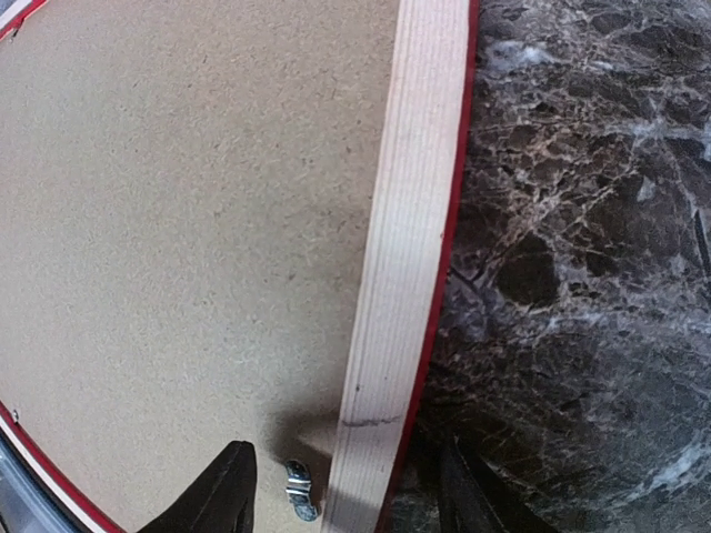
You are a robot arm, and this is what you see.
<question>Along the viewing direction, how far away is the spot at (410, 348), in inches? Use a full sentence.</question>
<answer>The distance from the camera to the spot at (410, 348) is 3.4 in.</answer>
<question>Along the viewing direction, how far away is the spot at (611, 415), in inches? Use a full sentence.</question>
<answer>The distance from the camera to the spot at (611, 415) is 3.1 in.</answer>
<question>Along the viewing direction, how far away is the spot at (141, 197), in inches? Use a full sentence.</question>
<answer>The distance from the camera to the spot at (141, 197) is 4.9 in.</answer>
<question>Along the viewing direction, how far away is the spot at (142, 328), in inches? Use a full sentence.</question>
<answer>The distance from the camera to the spot at (142, 328) is 5.1 in.</answer>
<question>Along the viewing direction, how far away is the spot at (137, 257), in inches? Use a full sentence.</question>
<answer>The distance from the camera to the spot at (137, 257) is 5.0 in.</answer>
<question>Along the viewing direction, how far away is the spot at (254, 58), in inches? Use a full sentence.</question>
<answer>The distance from the camera to the spot at (254, 58) is 4.1 in.</answer>
